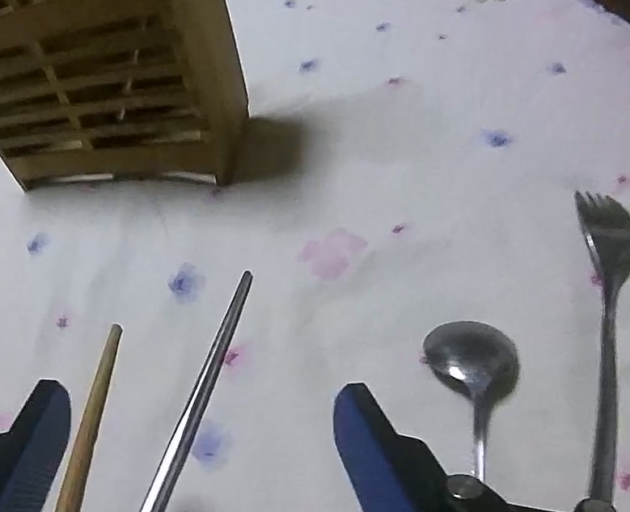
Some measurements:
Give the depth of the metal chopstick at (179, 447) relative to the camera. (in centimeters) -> 16.0 centimeters or so.
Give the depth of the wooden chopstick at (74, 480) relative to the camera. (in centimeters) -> 14.9 centimeters or so.
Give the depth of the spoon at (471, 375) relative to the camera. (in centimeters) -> 16.7 centimeters or so.
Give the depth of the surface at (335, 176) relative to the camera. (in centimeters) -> 24.2 centimeters or so.
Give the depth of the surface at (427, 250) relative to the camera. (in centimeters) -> 20.5 centimeters or so.
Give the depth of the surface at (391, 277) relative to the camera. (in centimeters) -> 19.9 centimeters or so.
